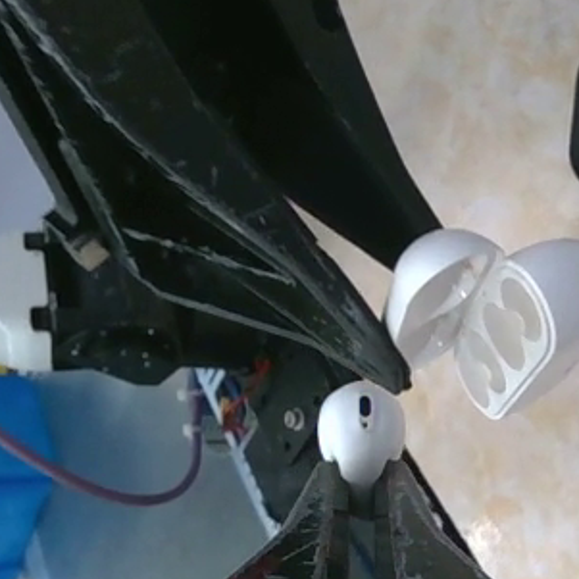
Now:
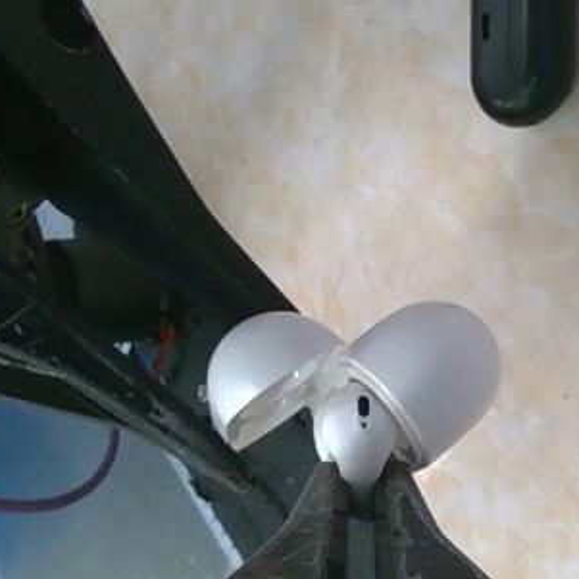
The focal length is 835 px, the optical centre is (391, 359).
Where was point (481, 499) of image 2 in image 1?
[540, 524]
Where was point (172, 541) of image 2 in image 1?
[235, 562]
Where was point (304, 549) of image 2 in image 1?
on the gripper
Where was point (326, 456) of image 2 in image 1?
on the gripper
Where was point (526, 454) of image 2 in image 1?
out of view
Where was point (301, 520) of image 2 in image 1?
on the gripper
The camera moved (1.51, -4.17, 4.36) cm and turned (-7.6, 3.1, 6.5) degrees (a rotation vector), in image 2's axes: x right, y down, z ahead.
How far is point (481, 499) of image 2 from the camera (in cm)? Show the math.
In image 1: (540, 524)
Lens distortion: small
Without the rotation = (540, 524) rotated by (7.6, -3.1, -6.5) degrees = (503, 396)
Parallax in y = 396 − 499 = -103 px
Pixels from centre = 396 − 359 = 37 px
Depth = (focal length × move down − pixels from centre × move ahead) ÷ parallax = (835 × (-4.17) − 37 × 4.36) ÷ (-103) = (-3481.95 − 161.32) ÷ (-103) = -3643.27 ÷ (-103) = 35.4 cm
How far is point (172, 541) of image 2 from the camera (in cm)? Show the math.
In image 1: (235, 562)
Lens distortion: small
Without the rotation = (235, 562) rotated by (7.6, -3.1, -6.5) degrees = (210, 468)
Parallax in y = 468 − 541 = -73 px
Pixels from centre = 468 − 359 = 109 px
Depth = (focal length × move down − pixels from centre × move ahead) ÷ parallax = (835 × (-4.17) − 109 × 4.36) ÷ (-73) = (-3481.95 − 475.24) ÷ (-73) = -3957.19 ÷ (-73) = 54.2 cm
